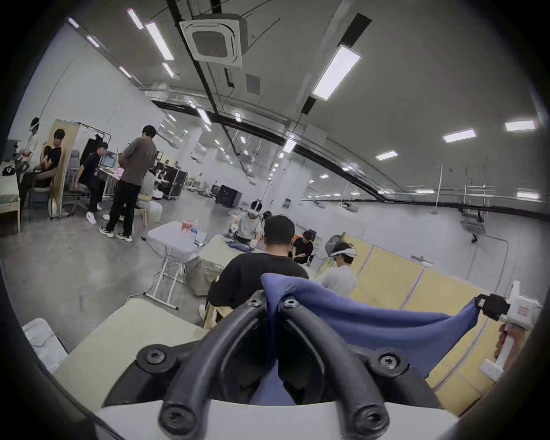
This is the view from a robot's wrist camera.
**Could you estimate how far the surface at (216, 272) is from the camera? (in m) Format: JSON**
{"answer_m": 1.64}

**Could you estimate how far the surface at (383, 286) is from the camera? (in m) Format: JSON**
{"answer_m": 1.72}

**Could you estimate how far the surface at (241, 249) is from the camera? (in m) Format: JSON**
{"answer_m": 2.40}

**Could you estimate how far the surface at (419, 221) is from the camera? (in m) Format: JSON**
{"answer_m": 4.54}

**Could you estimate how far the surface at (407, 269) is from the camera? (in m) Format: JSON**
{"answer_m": 1.48}

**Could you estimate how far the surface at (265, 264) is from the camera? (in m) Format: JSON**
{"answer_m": 0.80}

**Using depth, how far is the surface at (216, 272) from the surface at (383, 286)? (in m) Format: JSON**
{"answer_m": 2.07}

